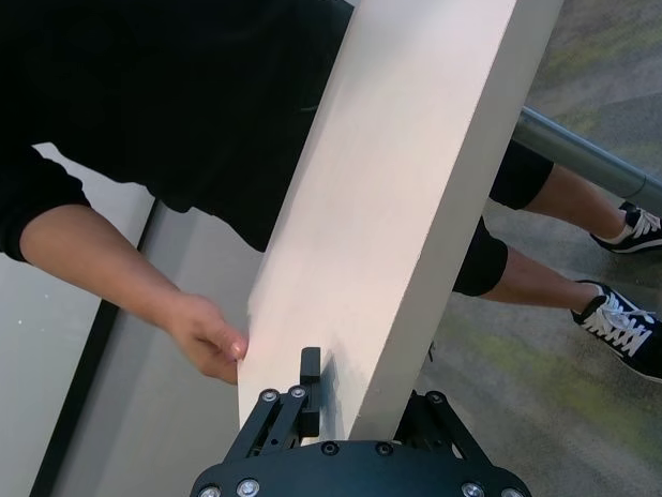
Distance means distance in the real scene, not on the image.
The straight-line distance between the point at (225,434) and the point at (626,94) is 1529 mm.
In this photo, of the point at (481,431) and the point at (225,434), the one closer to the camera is the point at (481,431).
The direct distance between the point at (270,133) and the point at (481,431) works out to 989 mm.
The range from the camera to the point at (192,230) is 1277 mm.
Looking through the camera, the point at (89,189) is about 1172 mm away.
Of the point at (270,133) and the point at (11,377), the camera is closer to the point at (270,133).
